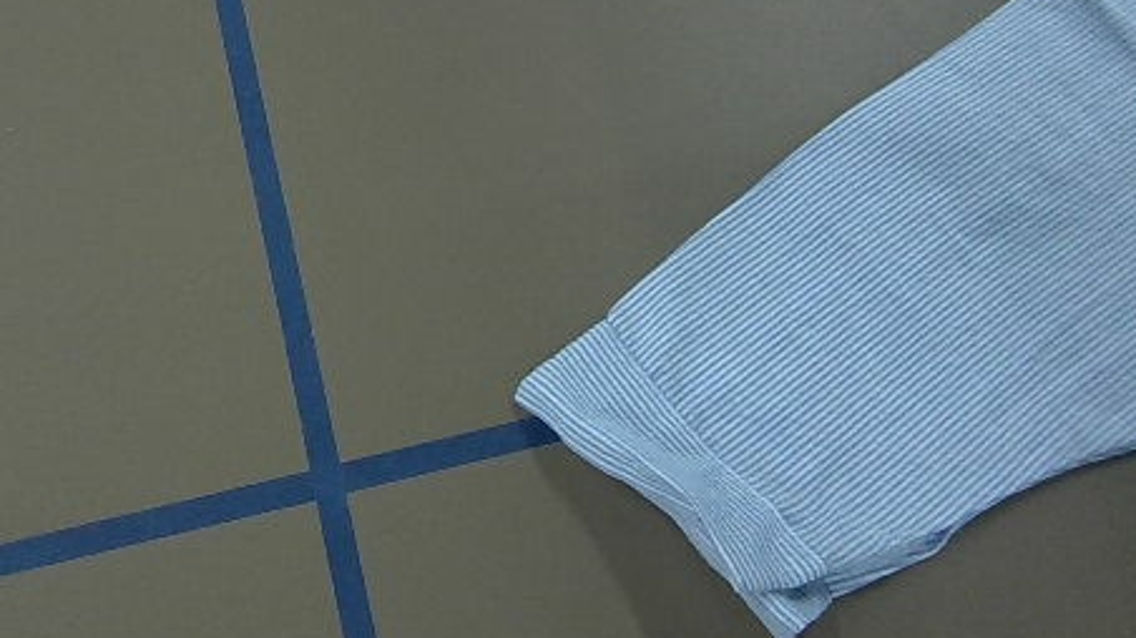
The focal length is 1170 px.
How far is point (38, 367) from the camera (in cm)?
39.6
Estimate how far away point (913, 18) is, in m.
0.46
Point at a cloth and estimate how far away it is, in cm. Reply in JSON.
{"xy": [976, 297], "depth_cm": 41.7}
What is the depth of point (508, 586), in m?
0.37
